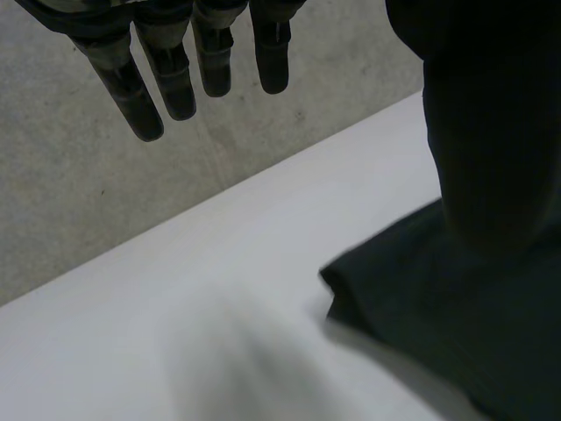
the point at 118,154 further from lens than the point at 303,253
(yes/no)
yes
Would you say the point at 369,167 sits under 91 cm away from the camera? (yes/no)
yes
farther from camera: the point at 363,107 or the point at 272,360?
For the point at 363,107 versus the point at 272,360, the deeper object is the point at 363,107.
Less than 70 cm between the lens and the point at 337,289? (yes/no)
yes
Give the depth of the point at 10,317 relative to the camera.
Looking through the camera, the point at 10,317 is about 52.5 cm away.
